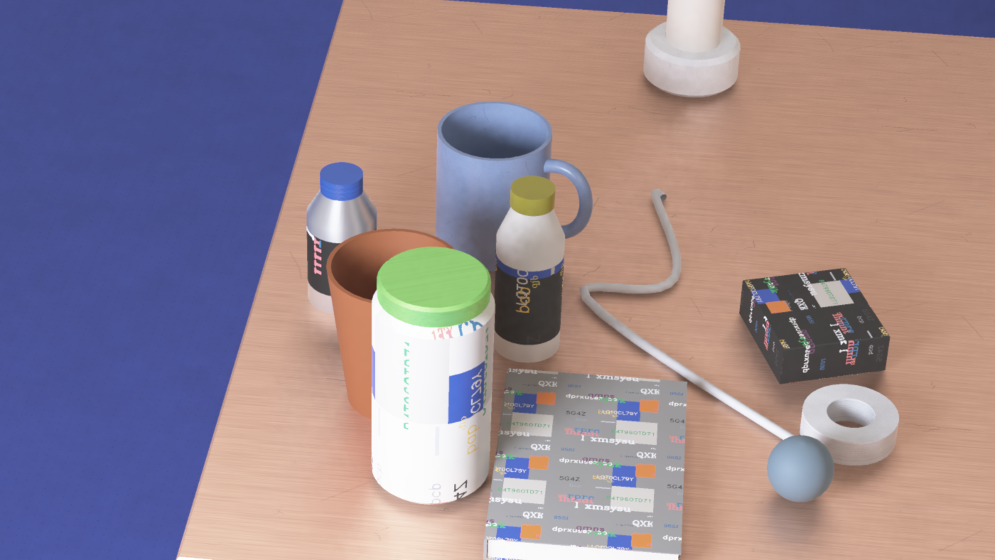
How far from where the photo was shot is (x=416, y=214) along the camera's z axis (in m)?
1.846

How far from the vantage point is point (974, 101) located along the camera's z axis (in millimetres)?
2010

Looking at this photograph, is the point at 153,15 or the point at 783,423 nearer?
the point at 783,423

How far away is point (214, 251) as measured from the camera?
120.38 inches

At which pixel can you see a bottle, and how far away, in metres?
[529, 273], 1.655 metres

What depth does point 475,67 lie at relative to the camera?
203.3cm

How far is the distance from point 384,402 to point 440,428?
0.038 meters

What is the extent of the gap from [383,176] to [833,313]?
38.3 centimetres

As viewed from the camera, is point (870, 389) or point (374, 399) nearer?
point (374, 399)

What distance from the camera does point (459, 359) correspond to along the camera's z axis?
150.1 centimetres

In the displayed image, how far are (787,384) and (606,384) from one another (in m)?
0.130

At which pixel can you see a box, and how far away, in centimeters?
(814, 325), 169.1 centimeters

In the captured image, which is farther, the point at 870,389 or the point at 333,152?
the point at 333,152

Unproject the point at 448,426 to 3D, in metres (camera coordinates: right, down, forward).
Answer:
(-0.030, 0.091, 1.527)

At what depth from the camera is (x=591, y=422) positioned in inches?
63.59

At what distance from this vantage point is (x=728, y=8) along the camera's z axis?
3626 mm

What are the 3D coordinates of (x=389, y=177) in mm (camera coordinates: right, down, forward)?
(-83, -79, 1888)

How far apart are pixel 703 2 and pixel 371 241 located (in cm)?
45.8

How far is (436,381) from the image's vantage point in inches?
59.28
